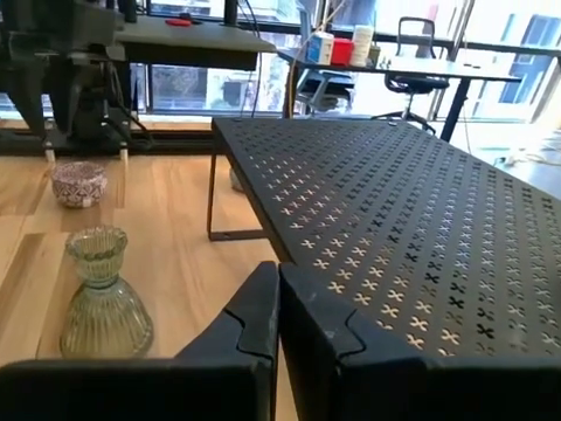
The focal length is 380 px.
Tell me the width of the mottled pinkish candle stick holder in the real world. Measure in inches. Tell me briefly.
Around 2.3 inches across.
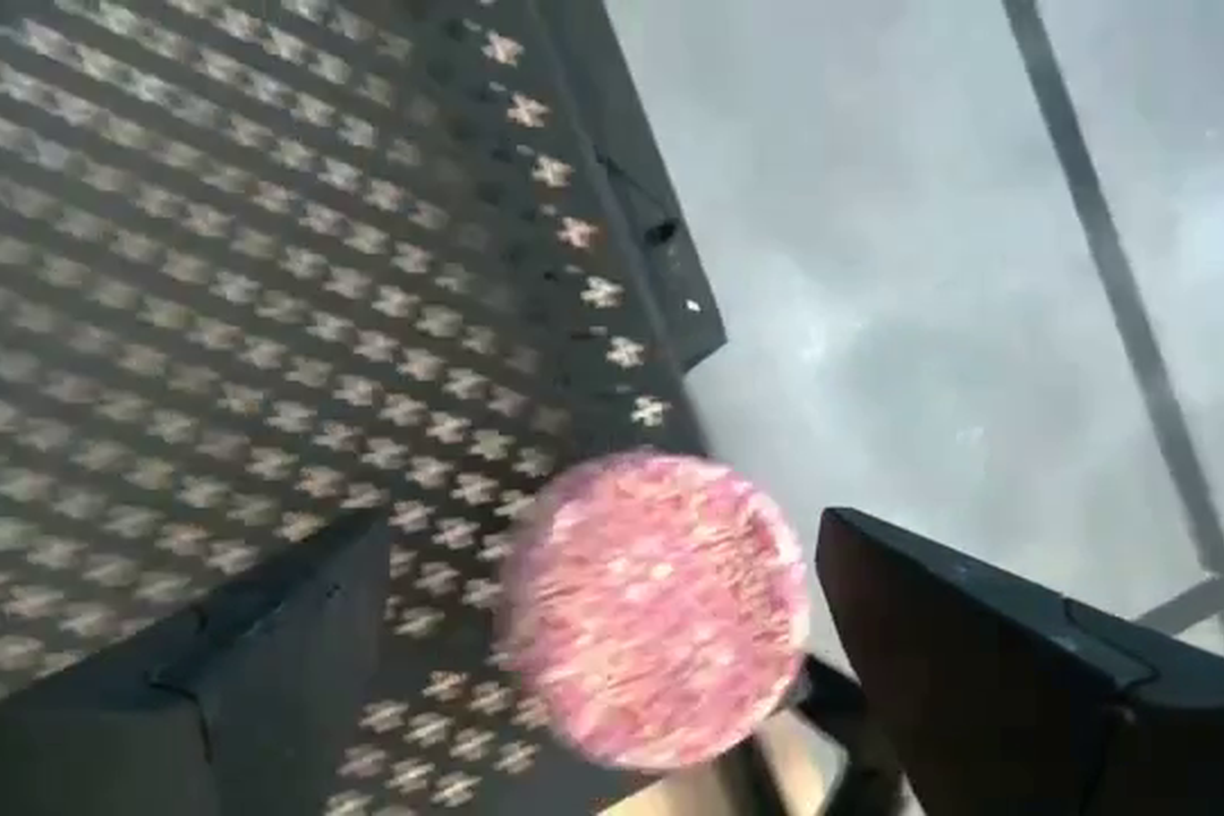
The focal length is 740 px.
Tell me the width of the pink holder in the real world. Measure in inches. Tell me briefly.
Around 2.5 inches across.
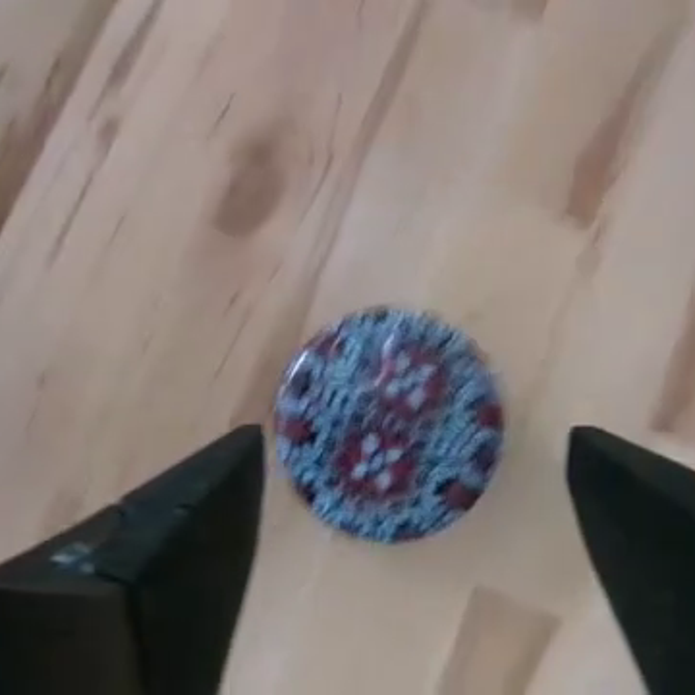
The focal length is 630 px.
Tell me the width of the mottled purple-and-red round holder in the real world. Measure in inches. Tell me briefly.
Around 2.4 inches across.
